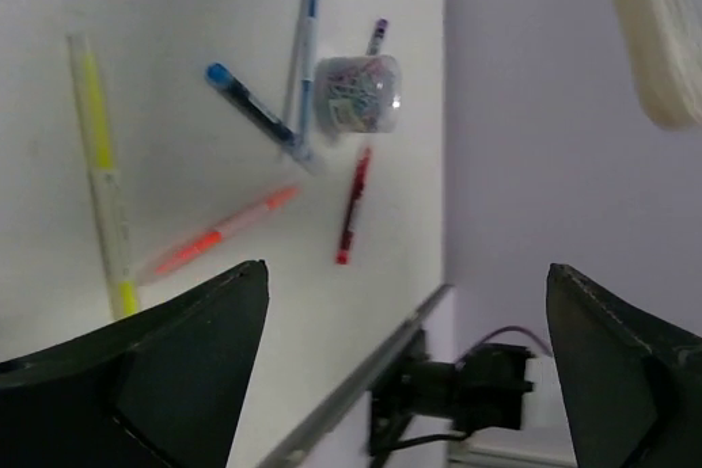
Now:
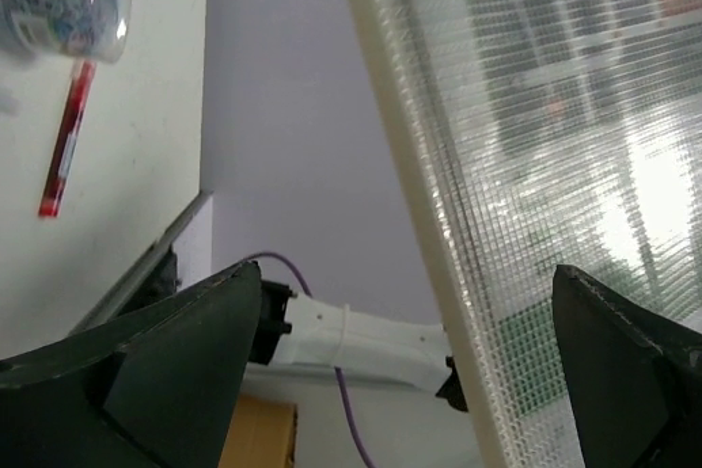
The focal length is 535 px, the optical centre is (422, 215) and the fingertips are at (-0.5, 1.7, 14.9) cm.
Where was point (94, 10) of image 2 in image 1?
[379, 91]
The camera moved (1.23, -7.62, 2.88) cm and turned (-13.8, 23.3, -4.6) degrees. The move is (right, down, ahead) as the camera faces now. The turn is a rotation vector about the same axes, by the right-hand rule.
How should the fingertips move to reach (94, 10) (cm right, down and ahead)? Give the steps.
Match in image 1: (379, 91)
Lens distortion: small
With the camera's turn undone = (379, 91) rotated by (13.8, -23.3, 4.6) degrees = (140, -99)
Disparity in y = -99 − 10 = -109 px
Pixels from centre = -99 − 215 = -314 px
Depth = (focal length × move down − pixels from centre × move ahead) / disparity = (535 × (-7.62) − (-314) × 2.88) / (-109) = (-4076.7 − (-904.32)) / (-109) = -3172.38 / (-109) = 29.1 cm
Right of the camera ≈ -18.1 cm
Down from the camera ≈ -11.4 cm
Offset = (right, down, depth) − fingertips = (-18.1, -11.4, 29.1) − (-0.5, 1.7, 14.9) = (-17.6, -13.1, 14.2) cm
Between the fingers? no
